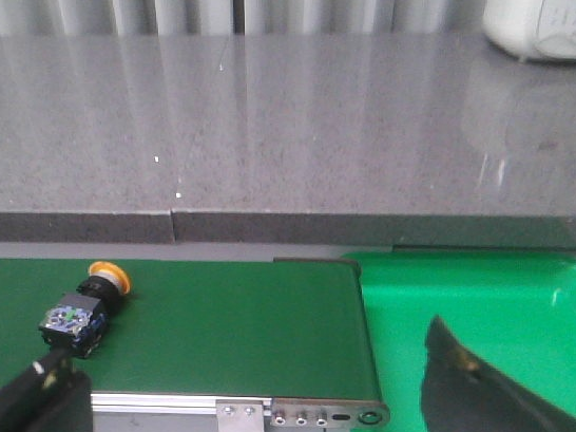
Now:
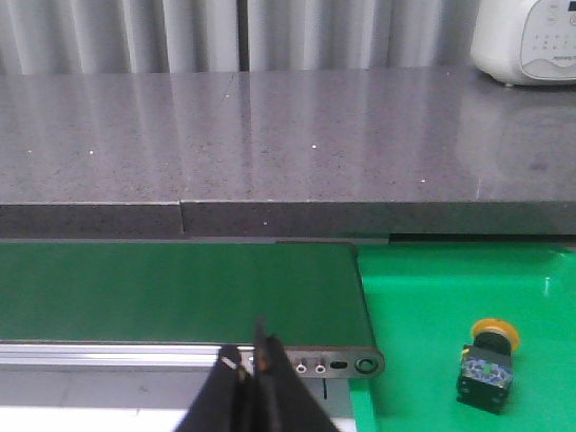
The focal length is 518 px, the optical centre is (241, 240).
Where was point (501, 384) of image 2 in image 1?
hidden
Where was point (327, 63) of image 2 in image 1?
[328, 25]
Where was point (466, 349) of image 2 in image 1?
hidden
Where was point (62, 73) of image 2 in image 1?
[43, 34]
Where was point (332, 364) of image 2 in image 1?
[334, 416]
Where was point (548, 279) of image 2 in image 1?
[558, 292]
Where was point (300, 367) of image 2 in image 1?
[300, 420]
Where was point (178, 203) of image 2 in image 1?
[169, 213]
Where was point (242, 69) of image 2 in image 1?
[236, 31]
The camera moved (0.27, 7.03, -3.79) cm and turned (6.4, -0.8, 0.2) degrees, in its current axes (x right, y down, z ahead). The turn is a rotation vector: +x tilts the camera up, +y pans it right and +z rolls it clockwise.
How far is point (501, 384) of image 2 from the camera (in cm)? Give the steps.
Match in image 1: hidden, so can't triangulate
Estimated depth ≈ 39.7 cm
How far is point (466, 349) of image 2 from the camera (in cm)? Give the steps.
Match in image 1: hidden, so can't triangulate
Estimated depth ≈ 43.3 cm
